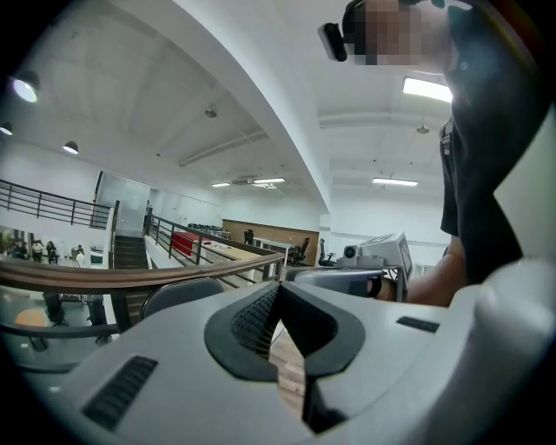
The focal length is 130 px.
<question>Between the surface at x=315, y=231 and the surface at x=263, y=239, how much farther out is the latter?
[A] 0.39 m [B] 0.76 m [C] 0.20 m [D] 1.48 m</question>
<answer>[B]</answer>
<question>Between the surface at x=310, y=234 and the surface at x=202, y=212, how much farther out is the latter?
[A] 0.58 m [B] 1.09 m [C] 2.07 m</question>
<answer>[B]</answer>
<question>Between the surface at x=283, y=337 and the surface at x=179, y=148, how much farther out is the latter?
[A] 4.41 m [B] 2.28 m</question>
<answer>[B]</answer>
